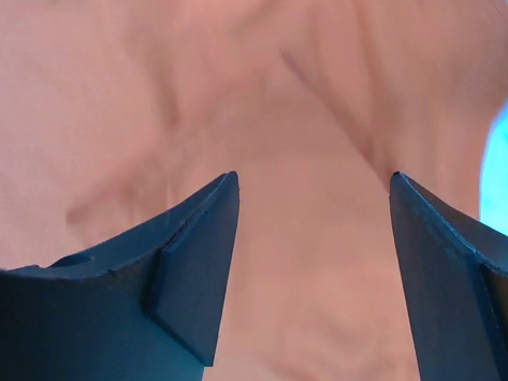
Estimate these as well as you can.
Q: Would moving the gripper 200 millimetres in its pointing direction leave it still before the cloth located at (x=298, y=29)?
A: No
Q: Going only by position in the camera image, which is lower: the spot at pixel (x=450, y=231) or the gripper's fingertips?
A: The spot at pixel (x=450, y=231)
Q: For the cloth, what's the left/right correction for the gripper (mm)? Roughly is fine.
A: Left: 8 millimetres
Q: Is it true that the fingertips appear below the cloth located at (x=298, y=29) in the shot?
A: Yes
